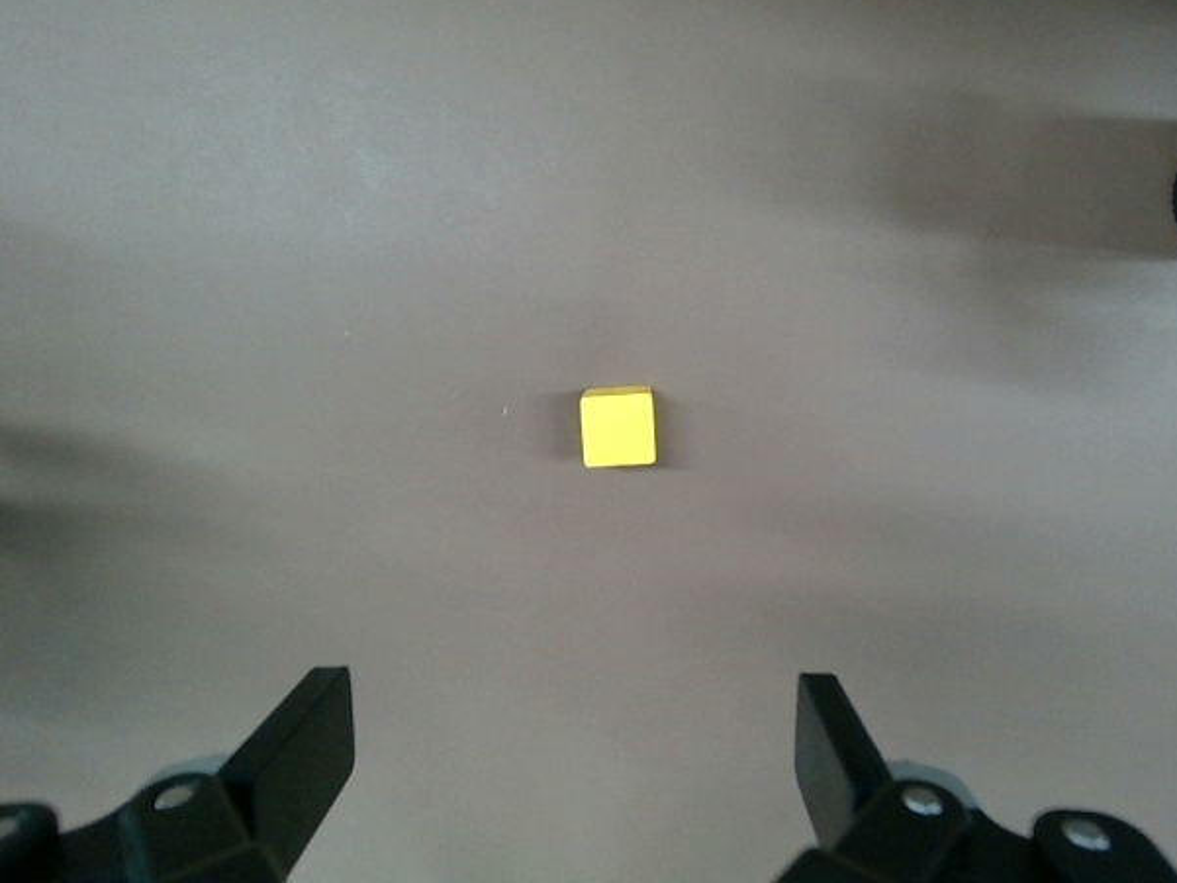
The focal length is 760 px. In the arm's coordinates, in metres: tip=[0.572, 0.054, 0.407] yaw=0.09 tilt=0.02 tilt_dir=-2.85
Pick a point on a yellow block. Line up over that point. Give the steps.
Yellow block: pixel (615, 414)
Where the gripper would land: (622, 440)
Gap right in the image ≈ -0.004 m
Gap up in the image ≈ 0.018 m
Image right, in the arm's axes = (cos(yaw), sin(yaw)) = (cos(0.09), sin(0.09)) = (0.996, 0.090)
Image up, in the arm's axes = (-sin(yaw), cos(yaw)) = (-0.090, 0.996)
Move = gap right · image right + gap up · image up = -0.004 · (0.996, 0.090) + 0.018 · (-0.090, 0.996) = (-0.006, 0.018) m
New position = tip + move = (0.572, 0.054) + (-0.006, 0.018) = (0.566, 0.072) m
Length of the move = √((-0.006)² + 0.018²) = 0.019 m
Already lined up (within 0.02 m)? 0.019 < 0.02, so yes
